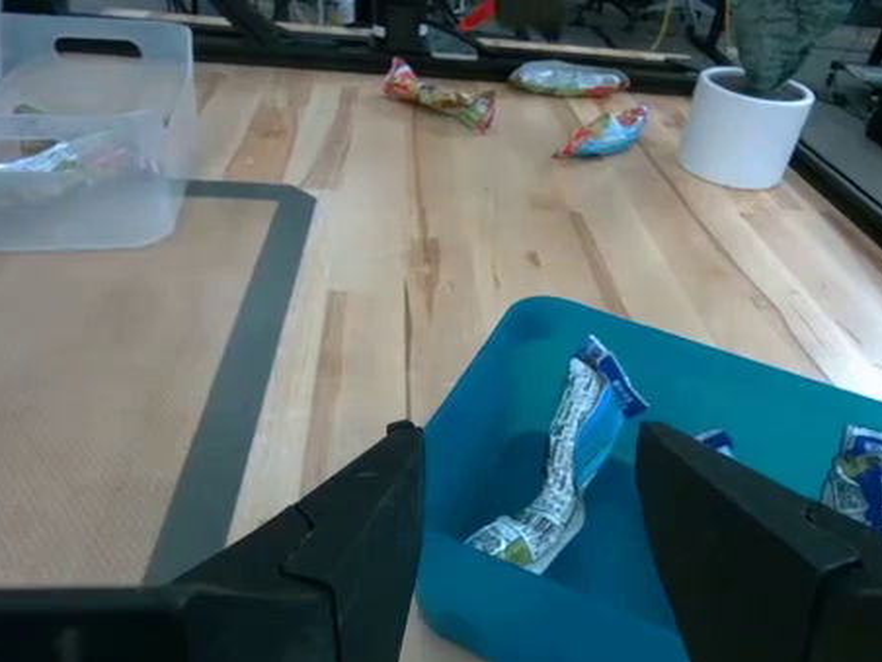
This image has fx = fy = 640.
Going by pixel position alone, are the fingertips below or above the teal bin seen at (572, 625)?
above
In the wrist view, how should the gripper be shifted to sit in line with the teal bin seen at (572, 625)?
right by 0.014 m, down by 0.077 m
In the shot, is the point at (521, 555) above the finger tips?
no
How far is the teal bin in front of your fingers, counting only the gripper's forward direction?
0.041 m
